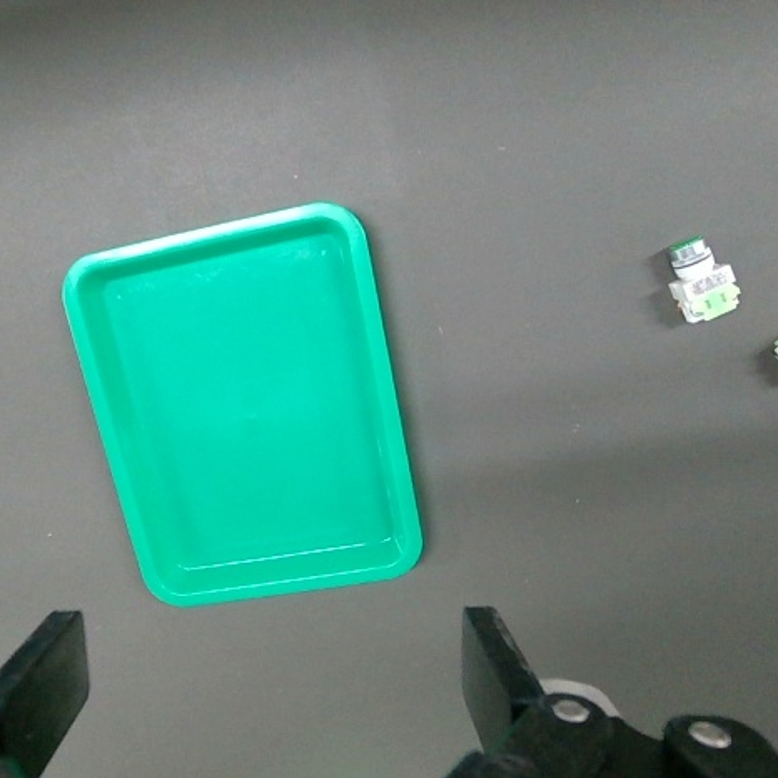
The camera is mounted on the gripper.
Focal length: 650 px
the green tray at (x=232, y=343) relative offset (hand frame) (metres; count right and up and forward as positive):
(-0.07, 0.08, 0.42)
